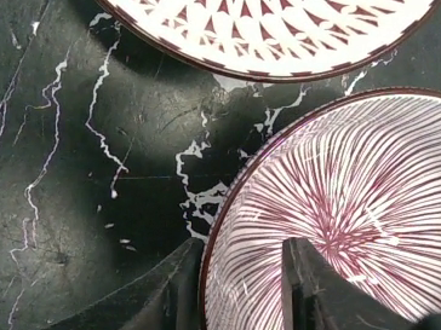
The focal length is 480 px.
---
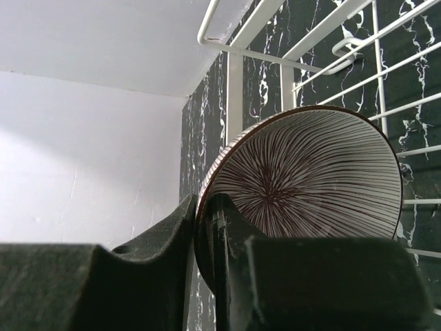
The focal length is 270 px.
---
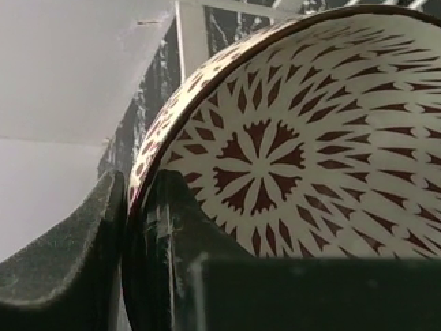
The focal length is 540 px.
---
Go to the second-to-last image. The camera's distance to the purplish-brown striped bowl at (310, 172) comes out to 169 millimeters.
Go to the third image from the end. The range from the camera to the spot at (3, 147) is 162 millimeters.
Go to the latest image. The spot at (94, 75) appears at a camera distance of 756 millimeters.
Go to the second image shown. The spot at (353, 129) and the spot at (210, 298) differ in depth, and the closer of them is the spot at (353, 129).
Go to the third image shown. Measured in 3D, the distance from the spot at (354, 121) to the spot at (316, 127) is 12 millimeters.
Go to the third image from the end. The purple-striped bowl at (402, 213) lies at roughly 169 millimeters from the camera.
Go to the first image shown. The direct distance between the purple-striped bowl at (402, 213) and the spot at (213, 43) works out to 95 millimeters.
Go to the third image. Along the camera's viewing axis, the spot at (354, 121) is 177 millimeters out.
